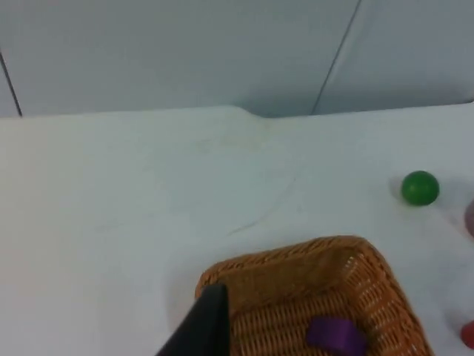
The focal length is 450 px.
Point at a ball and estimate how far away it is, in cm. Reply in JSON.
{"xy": [420, 185], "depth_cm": 57.7}
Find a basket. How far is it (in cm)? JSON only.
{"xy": [338, 276], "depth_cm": 50.6}
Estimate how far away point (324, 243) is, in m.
0.469
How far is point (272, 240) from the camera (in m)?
0.540
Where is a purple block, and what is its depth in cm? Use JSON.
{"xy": [336, 335], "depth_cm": 44.9}
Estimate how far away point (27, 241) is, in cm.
49.4
